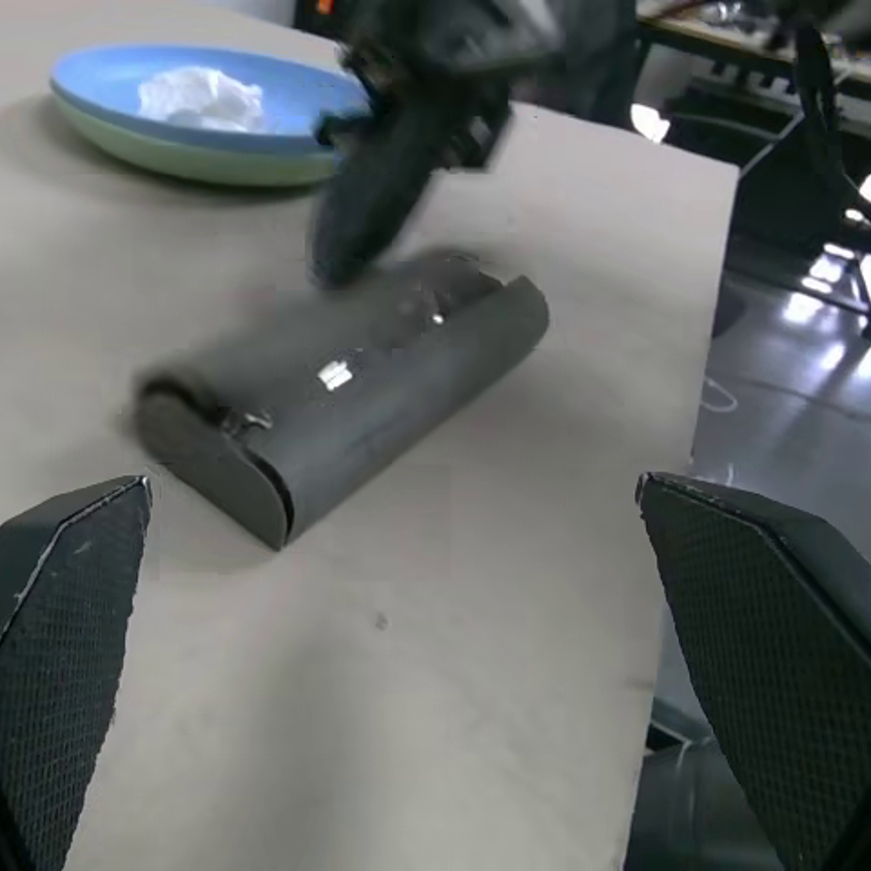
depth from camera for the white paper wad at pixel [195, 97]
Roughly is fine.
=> The depth is 35 cm.
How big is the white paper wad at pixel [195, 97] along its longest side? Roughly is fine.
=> Roughly 6 cm at its longest.
